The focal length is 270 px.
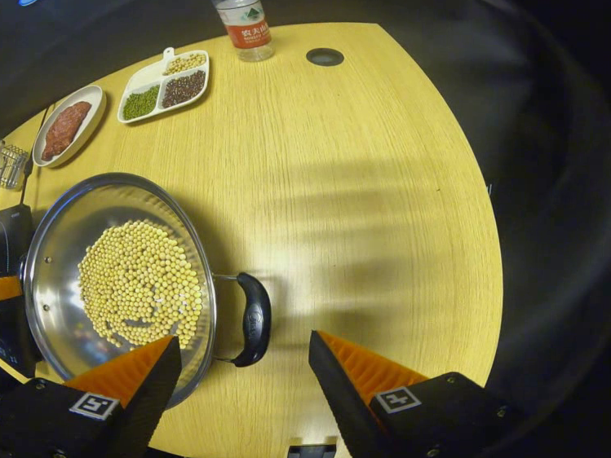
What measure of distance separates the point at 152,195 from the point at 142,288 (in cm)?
11.7

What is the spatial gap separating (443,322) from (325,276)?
13.0 cm

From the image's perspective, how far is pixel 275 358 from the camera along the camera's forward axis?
0.688ft

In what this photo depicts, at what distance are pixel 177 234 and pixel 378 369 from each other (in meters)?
0.22

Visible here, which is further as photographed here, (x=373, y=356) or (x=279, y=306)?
(x=279, y=306)

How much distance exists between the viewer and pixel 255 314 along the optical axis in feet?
0.52

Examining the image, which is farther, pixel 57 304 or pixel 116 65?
pixel 116 65

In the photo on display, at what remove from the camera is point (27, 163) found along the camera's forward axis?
252 millimetres

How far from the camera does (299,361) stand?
20.8 centimetres

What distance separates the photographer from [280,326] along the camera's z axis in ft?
0.71

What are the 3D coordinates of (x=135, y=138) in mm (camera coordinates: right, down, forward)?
(-223, -146, 281)

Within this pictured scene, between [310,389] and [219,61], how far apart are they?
49.5 centimetres

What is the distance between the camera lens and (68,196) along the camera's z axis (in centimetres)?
18.5

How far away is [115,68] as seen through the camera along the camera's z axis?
0.32 m

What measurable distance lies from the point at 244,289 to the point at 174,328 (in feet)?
0.41

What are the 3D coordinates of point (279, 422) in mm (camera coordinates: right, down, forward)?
(-9, 215, 190)

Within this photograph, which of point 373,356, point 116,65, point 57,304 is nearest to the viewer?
point 373,356

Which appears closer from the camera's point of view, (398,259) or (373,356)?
(373,356)

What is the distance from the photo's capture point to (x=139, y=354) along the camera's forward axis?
3.83 inches

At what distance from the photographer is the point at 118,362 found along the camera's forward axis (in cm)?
8.5

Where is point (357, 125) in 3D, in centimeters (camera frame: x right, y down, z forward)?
(6.3, -12.7, 26.5)

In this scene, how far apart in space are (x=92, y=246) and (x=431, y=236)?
37.4 cm

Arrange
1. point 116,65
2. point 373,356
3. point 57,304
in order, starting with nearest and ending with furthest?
point 373,356 → point 57,304 → point 116,65
